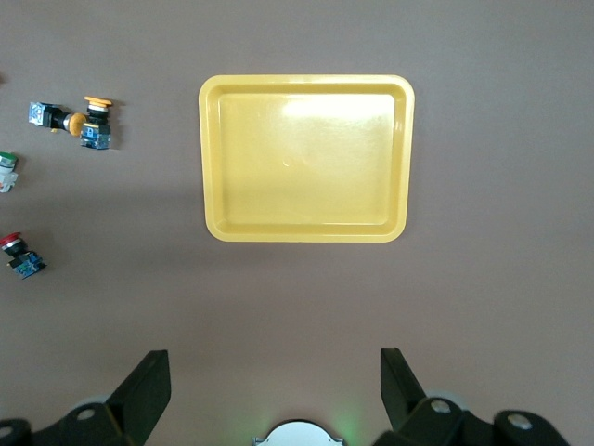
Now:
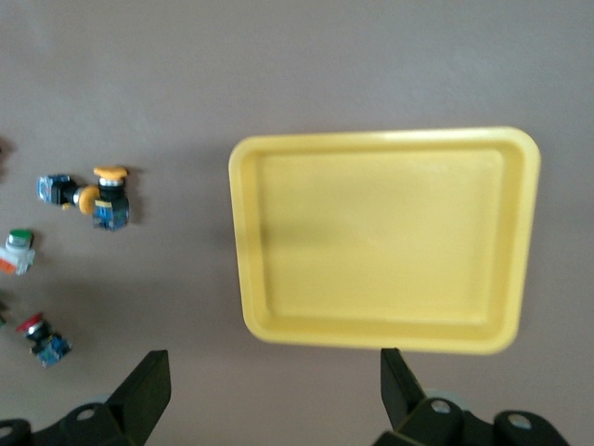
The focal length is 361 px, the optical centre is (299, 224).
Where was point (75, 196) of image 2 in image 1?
[65, 120]
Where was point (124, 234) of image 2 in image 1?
[106, 157]
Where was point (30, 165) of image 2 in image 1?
[19, 96]
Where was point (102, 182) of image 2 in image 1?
[91, 107]
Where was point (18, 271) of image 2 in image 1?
[1, 189]
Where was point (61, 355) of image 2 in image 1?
[37, 269]
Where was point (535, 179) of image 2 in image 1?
[412, 112]
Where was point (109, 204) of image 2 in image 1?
[97, 126]
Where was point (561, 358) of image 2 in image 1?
[437, 247]
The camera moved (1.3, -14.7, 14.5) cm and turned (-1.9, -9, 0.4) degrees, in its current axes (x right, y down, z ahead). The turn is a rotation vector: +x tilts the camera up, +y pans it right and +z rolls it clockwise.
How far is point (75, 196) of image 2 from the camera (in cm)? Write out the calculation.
Match in image 1: (65, 120)
Lens distortion: small
With the camera's turn undone = (65, 120) rotated by (1.9, 9, -0.4) degrees = (136, 117)
Parallax in y = 117 − 196 = -79 px
Pixels from centre = 117 − 224 = -107 px
Depth = (focal length × move down − pixels from centre × move ahead) / parallax = (361 × (-14.7) − (-107) × 14.5) / (-79) = (-5306.7 − (-1551.5)) / (-79) = -3755.2 / (-79) = 47.5 cm
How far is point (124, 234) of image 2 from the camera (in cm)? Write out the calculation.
Match in image 1: (106, 157)
Lens distortion: small
With the camera's turn undone = (106, 157) rotated by (1.9, 9, -0.4) degrees = (172, 151)
Parallax in y = 151 − 234 = -83 px
Pixels from centre = 151 − 224 = -73 px
Depth = (focal length × move down − pixels from centre × move ahead) / parallax = (361 × (-14.7) − (-73) × 14.5) / (-83) = (-5306.7 − (-1058.5)) / (-83) = -4248.2 / (-83) = 51.2 cm
